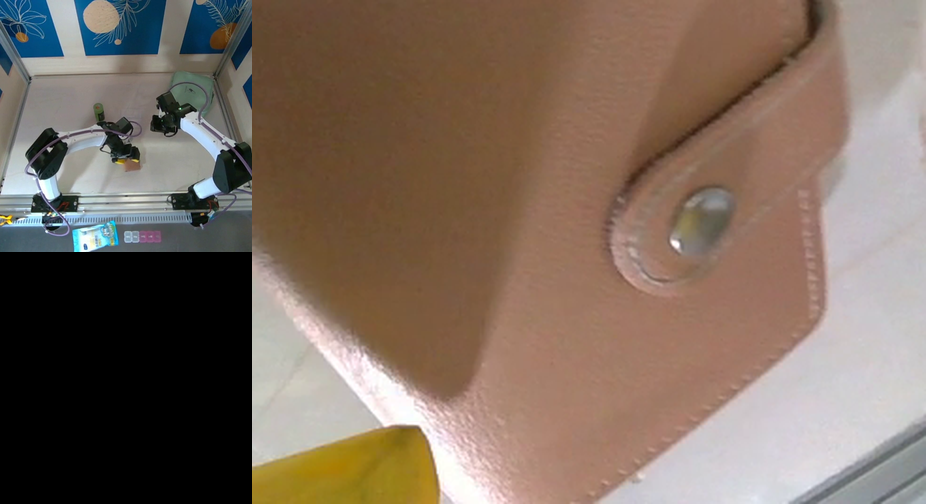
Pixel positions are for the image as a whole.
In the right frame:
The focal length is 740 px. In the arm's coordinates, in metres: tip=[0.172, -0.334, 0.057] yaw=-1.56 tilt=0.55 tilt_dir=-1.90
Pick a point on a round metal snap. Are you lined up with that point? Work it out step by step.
Round metal snap: pixel (701, 226)
Spot straight below the gripper: (623, 361)
Gap right in the image: about 0.012 m
Gap up in the image: about 0.022 m
Image right, in the arm's axes = (cos(yaw), sin(yaw)) = (cos(-1.56), sin(-1.56)) = (0.011, -1.000)
Image up, in the arm's axes = (-sin(yaw), cos(yaw)) = (1.000, 0.011)
Move = gap right * image right + gap up * image up = 0.012 * (0.011, -1.000) + 0.022 * (1.000, 0.011) = (0.022, -0.012) m
New position = tip + move = (0.172, -0.334) + (0.022, -0.012) = (0.194, -0.346) m
Length of the move = sqrt(0.022^2 + (-0.012)^2) = 0.025 m
Lined up (within 0.02 m)? 0.025 >= 0.02, so no
